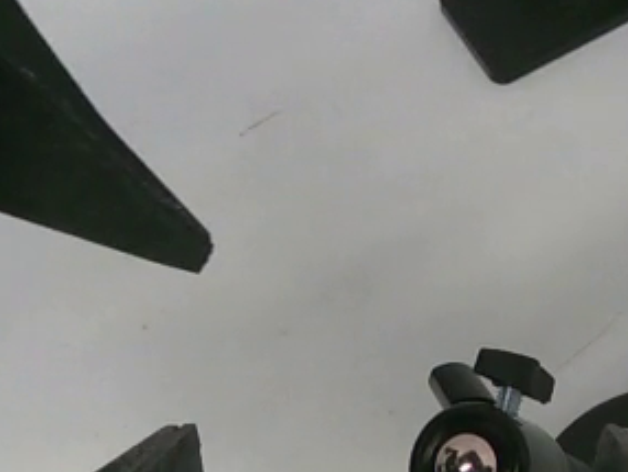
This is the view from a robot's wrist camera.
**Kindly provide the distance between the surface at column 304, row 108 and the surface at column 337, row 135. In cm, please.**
2.6 centimeters

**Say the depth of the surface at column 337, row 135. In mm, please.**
451 millimeters

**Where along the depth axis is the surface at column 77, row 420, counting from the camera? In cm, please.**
40.9 centimeters

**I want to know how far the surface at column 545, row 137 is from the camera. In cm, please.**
41.7 centimeters

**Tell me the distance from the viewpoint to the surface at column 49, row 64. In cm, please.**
19.4 centimeters

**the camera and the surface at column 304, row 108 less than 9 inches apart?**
No

